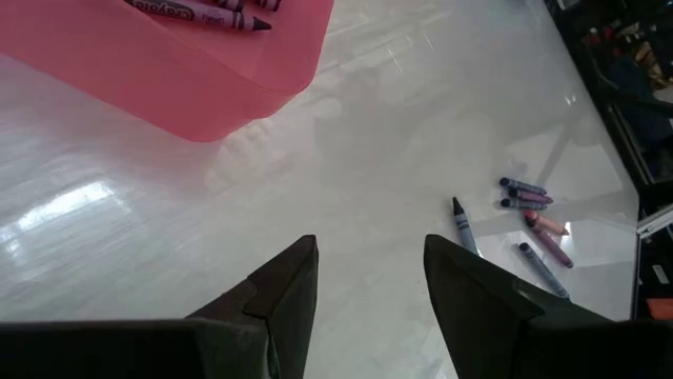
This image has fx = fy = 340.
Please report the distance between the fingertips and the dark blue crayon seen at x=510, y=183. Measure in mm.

266mm

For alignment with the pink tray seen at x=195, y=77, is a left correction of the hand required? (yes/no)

Yes

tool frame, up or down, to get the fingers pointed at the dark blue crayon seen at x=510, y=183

Down

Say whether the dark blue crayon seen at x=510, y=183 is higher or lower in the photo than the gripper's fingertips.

Higher

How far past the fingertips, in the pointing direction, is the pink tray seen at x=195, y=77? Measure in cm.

1.9cm

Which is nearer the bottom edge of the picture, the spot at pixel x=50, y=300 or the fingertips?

The spot at pixel x=50, y=300

